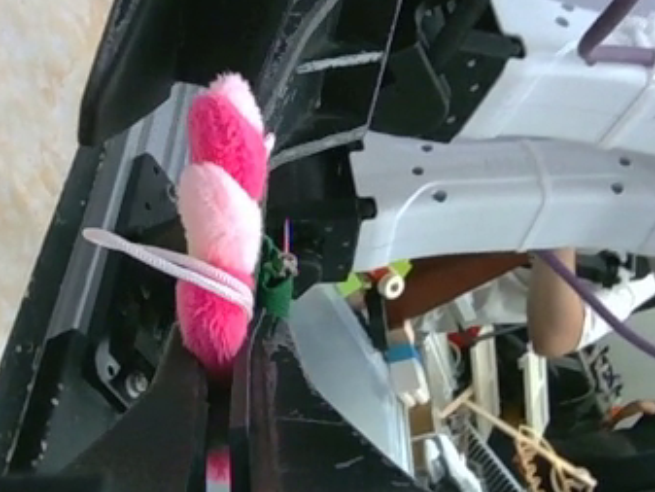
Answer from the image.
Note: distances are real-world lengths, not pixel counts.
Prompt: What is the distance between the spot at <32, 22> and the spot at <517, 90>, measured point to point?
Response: approx. 305 millimeters

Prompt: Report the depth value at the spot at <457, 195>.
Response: approx. 470 millimeters

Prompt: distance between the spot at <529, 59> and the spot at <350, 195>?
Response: approx. 125 millimeters

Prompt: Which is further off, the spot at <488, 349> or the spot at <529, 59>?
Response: the spot at <488, 349>

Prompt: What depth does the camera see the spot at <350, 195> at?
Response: approx. 460 millimeters

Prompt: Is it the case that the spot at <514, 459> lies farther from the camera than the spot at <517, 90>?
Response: yes

